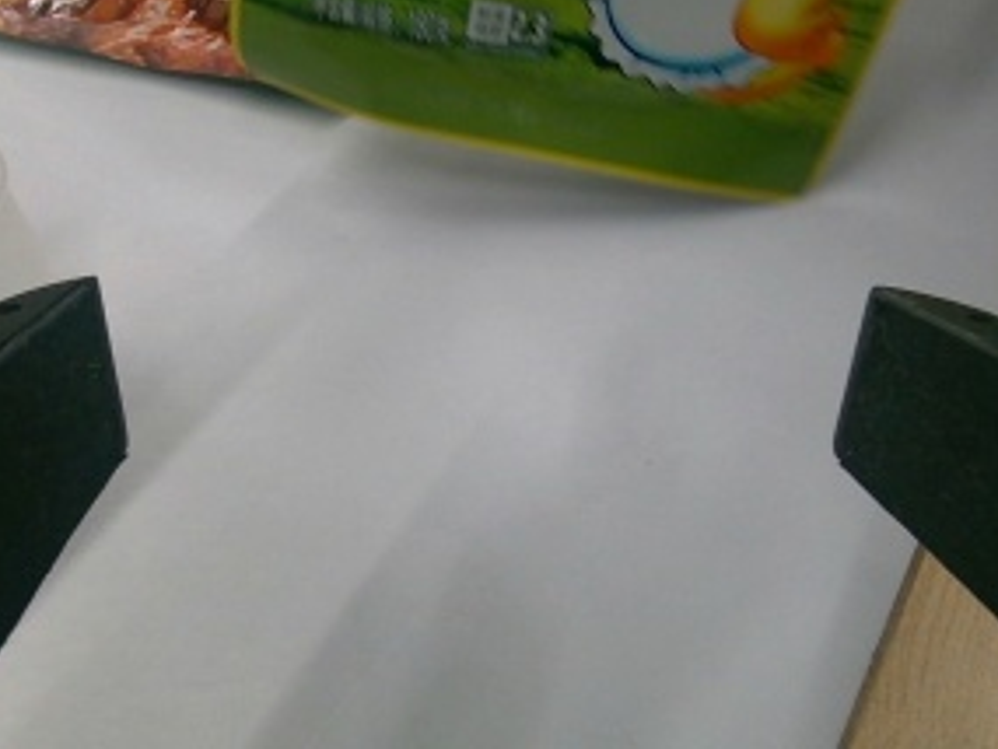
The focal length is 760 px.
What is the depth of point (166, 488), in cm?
16.4
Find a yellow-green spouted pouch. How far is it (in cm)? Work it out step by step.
Pixel: (597, 54)
Endpoints: (239, 54), (873, 54)
Size in the image = 873 - 239 = 634 px
True size ~ 15.4 cm
Depth = focal length * true size / size in the image = 760 * 15.4 / 634 = 18.5 cm
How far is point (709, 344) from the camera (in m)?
0.18
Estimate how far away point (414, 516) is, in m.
0.16
